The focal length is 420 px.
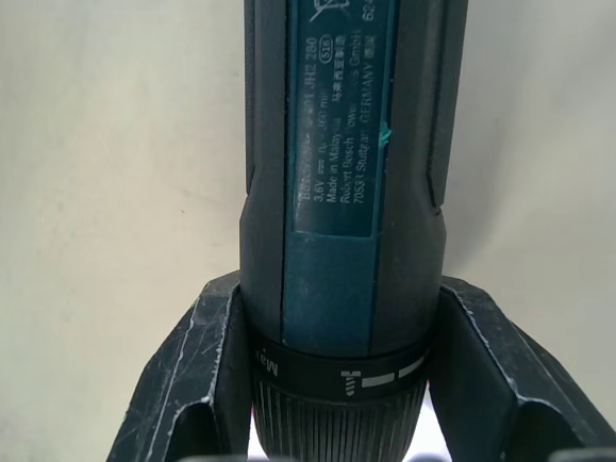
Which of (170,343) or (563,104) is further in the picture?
(563,104)

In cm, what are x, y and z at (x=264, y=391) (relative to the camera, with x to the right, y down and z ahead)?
(-0.8, 3.1, 8.1)

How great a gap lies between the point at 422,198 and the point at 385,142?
0.037 ft

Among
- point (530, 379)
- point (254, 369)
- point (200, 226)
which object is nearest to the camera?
point (530, 379)

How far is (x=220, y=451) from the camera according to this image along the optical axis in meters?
0.061

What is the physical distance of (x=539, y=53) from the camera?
8.6 cm

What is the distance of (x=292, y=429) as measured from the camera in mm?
79

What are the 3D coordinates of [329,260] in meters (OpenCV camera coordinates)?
(0.003, 0.005, 0.066)

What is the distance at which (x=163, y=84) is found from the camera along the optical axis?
0.104 meters

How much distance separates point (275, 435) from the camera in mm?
84

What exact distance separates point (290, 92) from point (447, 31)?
0.082 feet

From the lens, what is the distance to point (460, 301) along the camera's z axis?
7.5 cm

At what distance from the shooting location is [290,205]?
6.5 centimetres

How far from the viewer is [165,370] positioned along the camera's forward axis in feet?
0.203

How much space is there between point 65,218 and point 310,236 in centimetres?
9.1

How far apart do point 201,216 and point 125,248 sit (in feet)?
0.090

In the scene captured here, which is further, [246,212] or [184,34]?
[184,34]

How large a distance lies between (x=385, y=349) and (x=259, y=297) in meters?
0.023

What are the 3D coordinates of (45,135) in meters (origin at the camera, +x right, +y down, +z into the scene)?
(-0.075, -0.027, 0.118)

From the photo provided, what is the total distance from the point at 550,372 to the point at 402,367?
23 mm

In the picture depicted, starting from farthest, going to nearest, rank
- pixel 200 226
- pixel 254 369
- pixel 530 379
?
pixel 200 226, pixel 254 369, pixel 530 379

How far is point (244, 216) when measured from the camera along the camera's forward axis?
7.4cm

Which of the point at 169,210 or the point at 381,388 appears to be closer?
the point at 381,388
